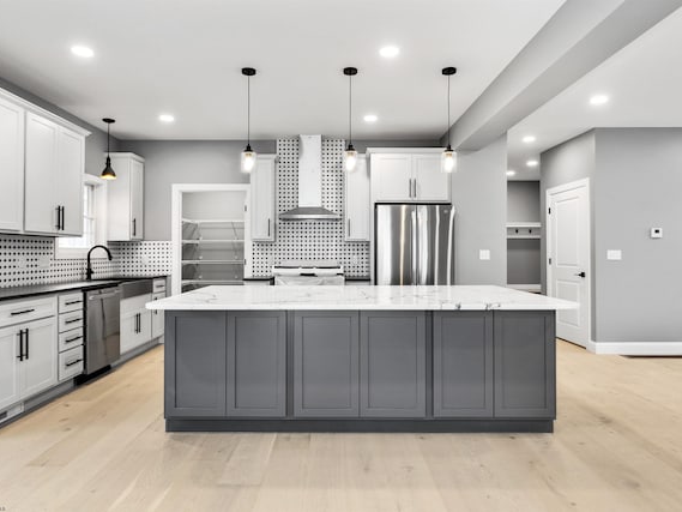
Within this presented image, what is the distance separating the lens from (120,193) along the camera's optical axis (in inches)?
209

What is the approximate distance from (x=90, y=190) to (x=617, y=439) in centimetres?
564

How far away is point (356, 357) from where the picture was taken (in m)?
2.79

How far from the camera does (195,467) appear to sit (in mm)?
2352

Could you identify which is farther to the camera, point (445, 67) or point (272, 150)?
point (272, 150)

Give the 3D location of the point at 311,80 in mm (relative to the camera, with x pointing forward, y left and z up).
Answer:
(3767, 256, 1497)

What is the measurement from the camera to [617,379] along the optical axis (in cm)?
410

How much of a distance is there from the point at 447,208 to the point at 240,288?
8.40ft

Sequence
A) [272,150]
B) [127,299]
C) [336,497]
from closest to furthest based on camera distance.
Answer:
1. [336,497]
2. [127,299]
3. [272,150]

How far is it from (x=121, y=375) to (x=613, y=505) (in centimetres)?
394

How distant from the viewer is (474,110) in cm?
433

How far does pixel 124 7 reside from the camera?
8.66 feet

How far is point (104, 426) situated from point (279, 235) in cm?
314

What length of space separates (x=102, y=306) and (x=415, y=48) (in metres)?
3.47

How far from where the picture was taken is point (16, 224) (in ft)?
11.1

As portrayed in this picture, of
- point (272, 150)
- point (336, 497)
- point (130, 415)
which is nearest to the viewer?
point (336, 497)

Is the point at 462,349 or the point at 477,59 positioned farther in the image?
the point at 477,59

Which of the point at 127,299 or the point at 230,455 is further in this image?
the point at 127,299

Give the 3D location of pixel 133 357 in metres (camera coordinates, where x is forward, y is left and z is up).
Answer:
(4.83, 2.28, -1.12)

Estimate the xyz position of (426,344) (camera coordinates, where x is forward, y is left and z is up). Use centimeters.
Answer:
(280, -54, -56)

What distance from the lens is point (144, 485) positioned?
2.16 metres

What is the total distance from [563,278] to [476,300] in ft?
12.7

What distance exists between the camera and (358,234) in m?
5.35
